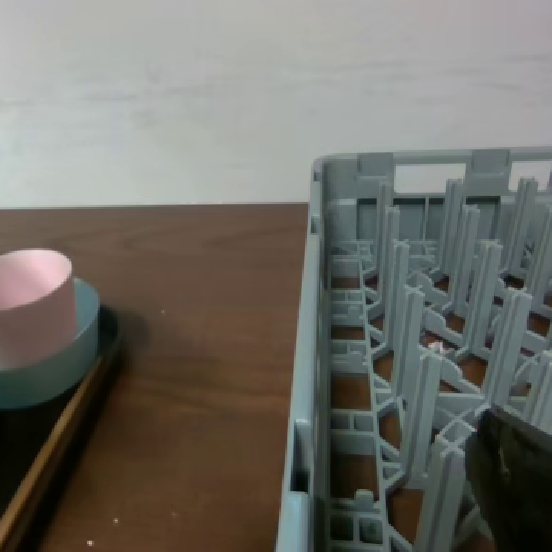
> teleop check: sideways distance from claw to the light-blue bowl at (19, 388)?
13cm left
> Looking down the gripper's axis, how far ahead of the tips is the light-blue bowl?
19cm
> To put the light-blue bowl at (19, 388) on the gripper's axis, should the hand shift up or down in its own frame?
down
